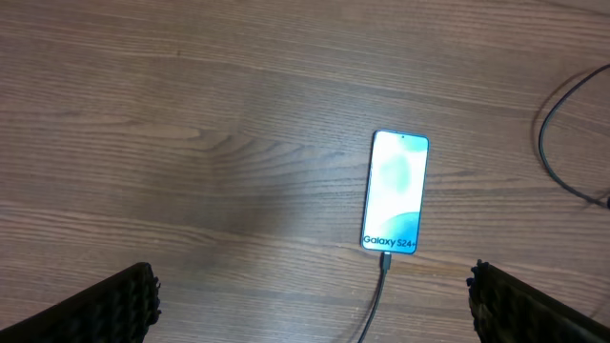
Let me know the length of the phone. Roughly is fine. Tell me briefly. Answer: Physically, the phone is about 6 inches in length.
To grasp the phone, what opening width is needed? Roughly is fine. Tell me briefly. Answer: For the phone, the width is 3 inches.
